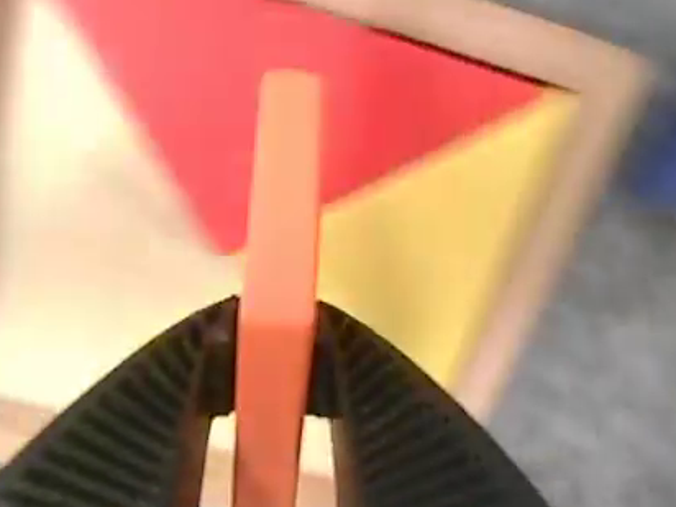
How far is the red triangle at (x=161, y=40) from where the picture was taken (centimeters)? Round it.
I'd say 12 cm.

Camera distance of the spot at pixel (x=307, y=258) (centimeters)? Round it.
Depth: 10 cm.

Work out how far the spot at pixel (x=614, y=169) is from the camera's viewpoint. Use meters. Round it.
Roughly 0.14 m.

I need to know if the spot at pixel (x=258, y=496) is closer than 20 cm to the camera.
yep

